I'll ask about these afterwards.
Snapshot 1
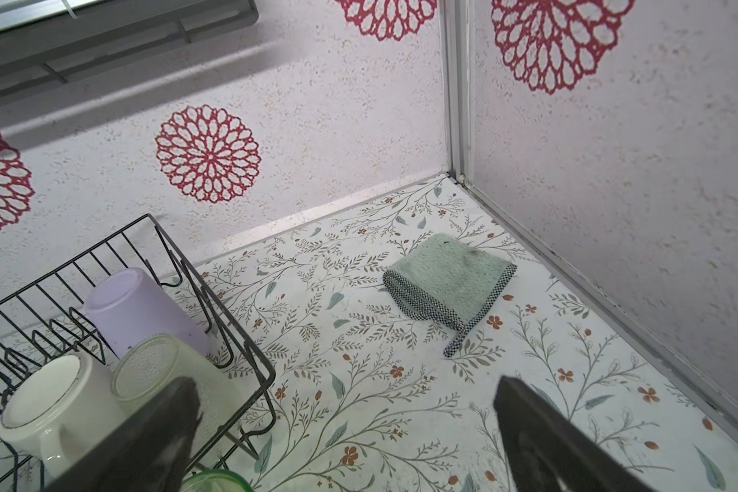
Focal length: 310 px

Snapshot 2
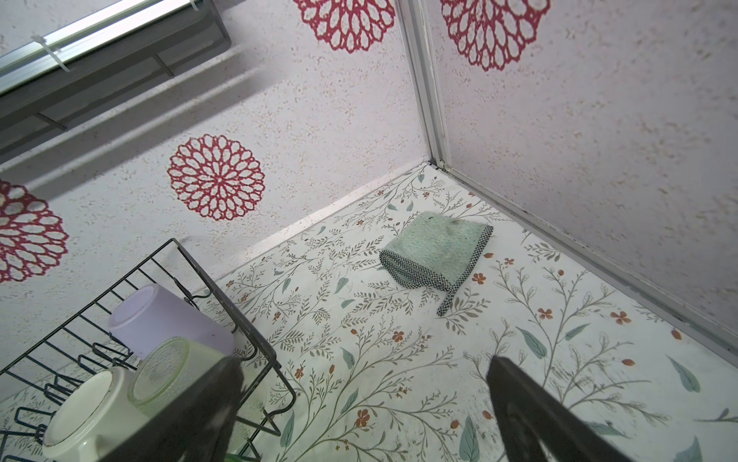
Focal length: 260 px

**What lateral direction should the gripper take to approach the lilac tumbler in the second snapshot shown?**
left

